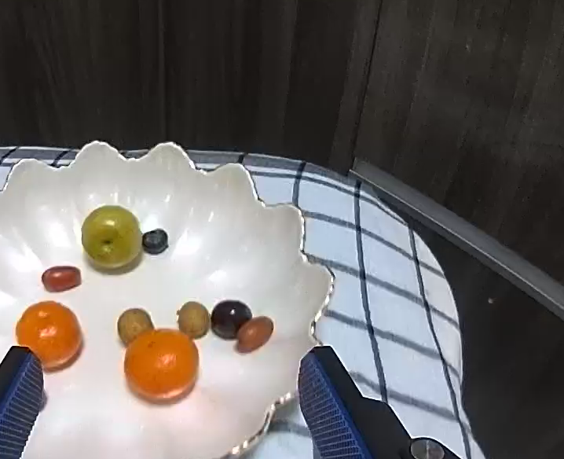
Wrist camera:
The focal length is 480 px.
<question>Need the closer of the green apple near (112, 237) and the surface at (126, 69) to the camera.</question>
<answer>green apple near (112, 237)</answer>
<question>depth of the blueberry near (155, 241)
(Unit: cm) Number only.</question>
<answer>37.8</answer>
<question>If I'm looking through this camera, how far away is the checked cloth near (367, 247), in cm? Number only.</question>
<answer>42.6</answer>
<question>Answer this for the image: the white scalloped dish near (5, 222) closer to the camera than the surface at (526, 375)? Yes or no?</question>
<answer>yes</answer>
